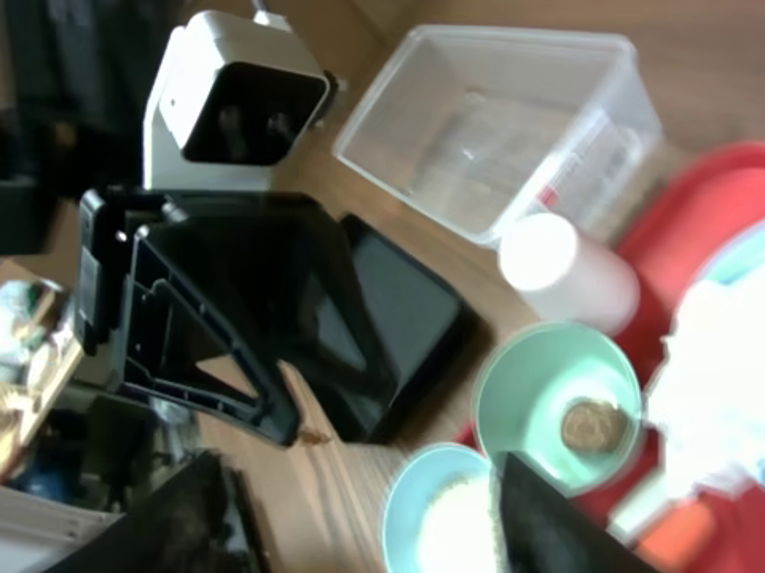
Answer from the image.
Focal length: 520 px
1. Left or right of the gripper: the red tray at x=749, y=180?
right
